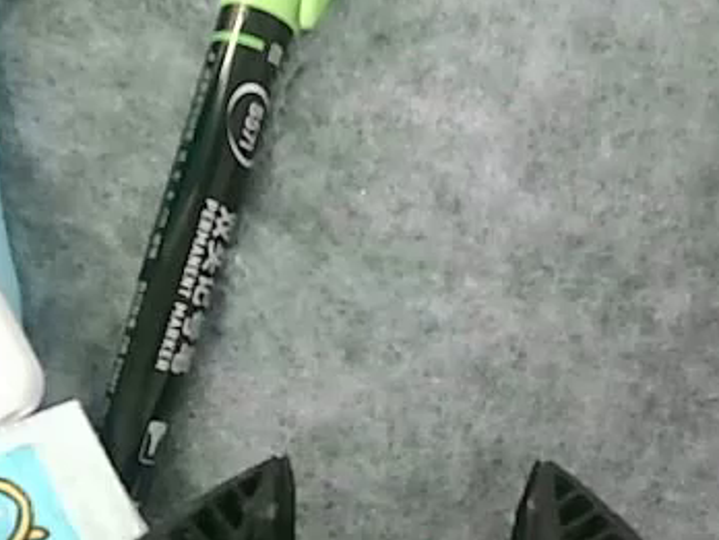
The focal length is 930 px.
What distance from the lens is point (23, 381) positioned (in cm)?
11.5

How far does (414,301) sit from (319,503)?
0.03 meters

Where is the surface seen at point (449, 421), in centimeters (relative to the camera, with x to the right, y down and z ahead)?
(1.3, 2.2, 13.4)

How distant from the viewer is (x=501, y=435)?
134 millimetres

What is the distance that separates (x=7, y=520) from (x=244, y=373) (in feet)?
0.12

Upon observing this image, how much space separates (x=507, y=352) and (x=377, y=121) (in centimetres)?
3.9

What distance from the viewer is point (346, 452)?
132mm

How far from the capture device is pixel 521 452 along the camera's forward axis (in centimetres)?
13.4

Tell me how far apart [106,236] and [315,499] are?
4.8cm

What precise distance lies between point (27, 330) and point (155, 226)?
0.02 meters

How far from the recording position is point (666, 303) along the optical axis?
13.9 cm

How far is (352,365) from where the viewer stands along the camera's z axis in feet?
0.44

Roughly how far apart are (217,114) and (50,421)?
47 mm

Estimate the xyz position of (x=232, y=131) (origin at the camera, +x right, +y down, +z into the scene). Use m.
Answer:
(-0.017, -0.019, 0.130)

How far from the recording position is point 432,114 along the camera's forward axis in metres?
0.14

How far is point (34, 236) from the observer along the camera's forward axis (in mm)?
134

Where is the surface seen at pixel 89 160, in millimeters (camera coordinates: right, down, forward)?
(-39, -16, 136)

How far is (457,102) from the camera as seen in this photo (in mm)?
142
